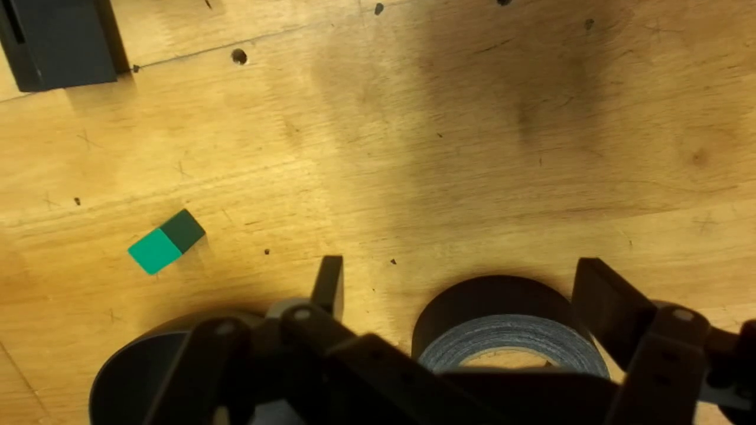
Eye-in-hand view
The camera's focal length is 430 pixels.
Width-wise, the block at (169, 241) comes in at 2 cm.
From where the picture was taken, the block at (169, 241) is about 28 cm away.
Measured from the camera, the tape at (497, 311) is 26 cm away.
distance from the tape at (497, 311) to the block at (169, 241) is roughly 21 cm
